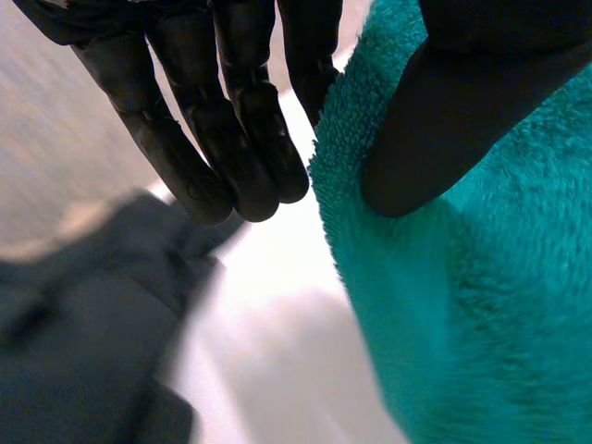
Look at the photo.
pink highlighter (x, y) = not in view
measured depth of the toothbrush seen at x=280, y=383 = toothbrush not visible
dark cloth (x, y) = x=84, y=334
